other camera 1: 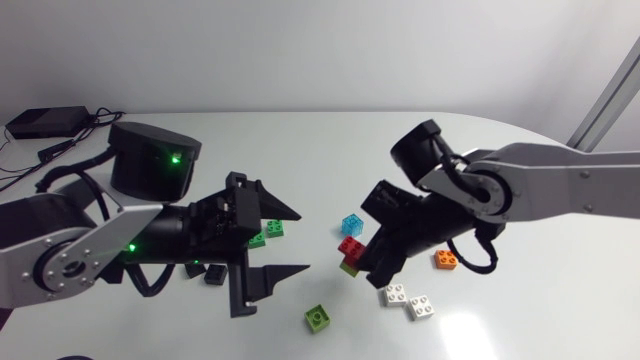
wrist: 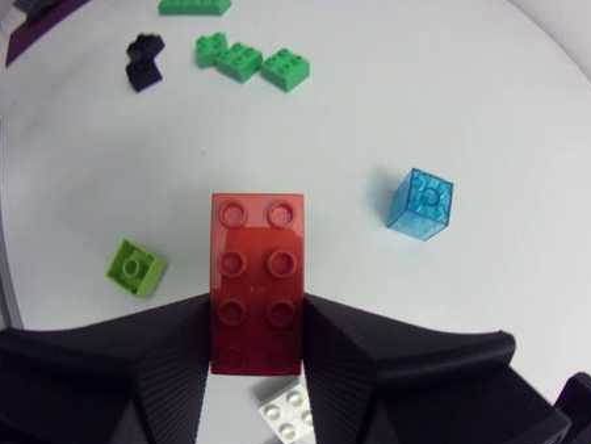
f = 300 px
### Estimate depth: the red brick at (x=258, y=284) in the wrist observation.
~9.6 cm

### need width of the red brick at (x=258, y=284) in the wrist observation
~3.1 cm

